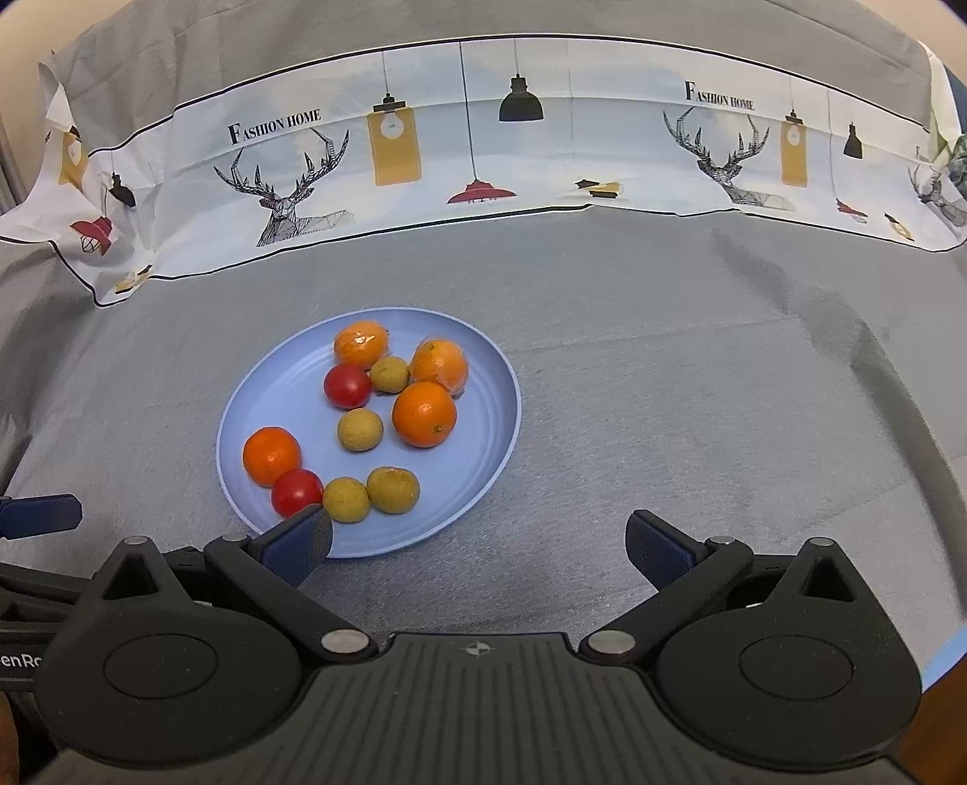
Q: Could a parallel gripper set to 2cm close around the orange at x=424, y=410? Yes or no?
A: No
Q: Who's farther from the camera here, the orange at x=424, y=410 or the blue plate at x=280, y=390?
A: The blue plate
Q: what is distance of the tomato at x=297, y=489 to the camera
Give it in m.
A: 0.235m
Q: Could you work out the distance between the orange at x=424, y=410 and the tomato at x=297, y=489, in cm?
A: 8.7cm
